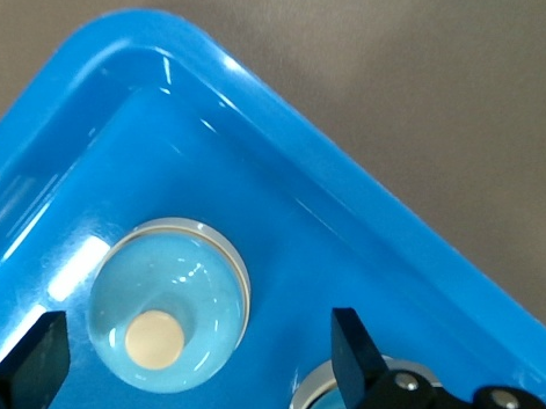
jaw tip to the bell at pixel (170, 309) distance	0.5 inches
